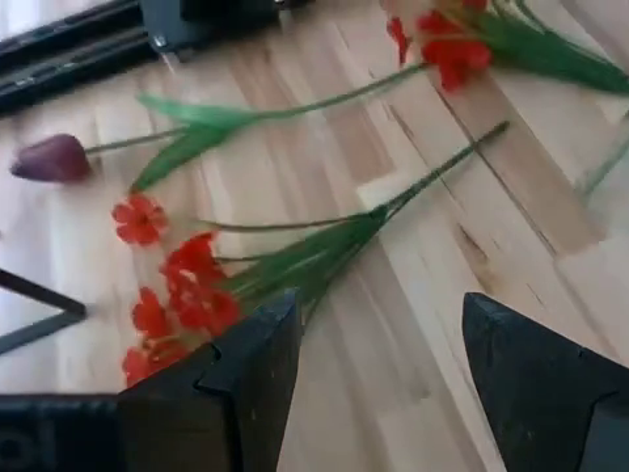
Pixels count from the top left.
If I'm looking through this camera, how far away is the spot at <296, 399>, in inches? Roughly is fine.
10 in or so.
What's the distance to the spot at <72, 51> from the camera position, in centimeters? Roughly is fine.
40 cm, roughly.
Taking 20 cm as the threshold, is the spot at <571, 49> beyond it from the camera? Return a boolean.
True
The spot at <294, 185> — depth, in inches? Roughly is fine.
It's 12 in away.
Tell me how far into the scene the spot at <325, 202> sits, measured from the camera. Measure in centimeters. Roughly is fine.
The camera is 30 cm from the spot at <325, 202>.
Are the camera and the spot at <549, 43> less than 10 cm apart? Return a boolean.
False
